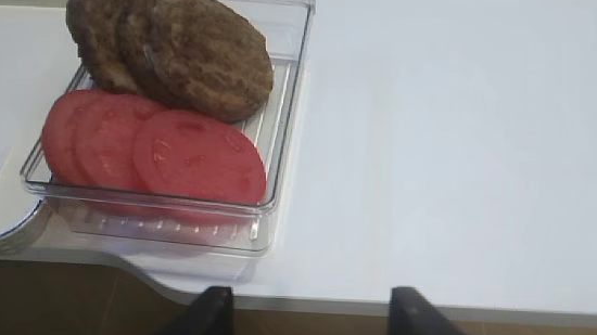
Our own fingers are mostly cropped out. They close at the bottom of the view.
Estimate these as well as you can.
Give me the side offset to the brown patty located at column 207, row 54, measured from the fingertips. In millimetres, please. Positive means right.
-67
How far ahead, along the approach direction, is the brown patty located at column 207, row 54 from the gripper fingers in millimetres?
257
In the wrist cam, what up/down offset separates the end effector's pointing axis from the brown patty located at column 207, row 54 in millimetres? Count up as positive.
39
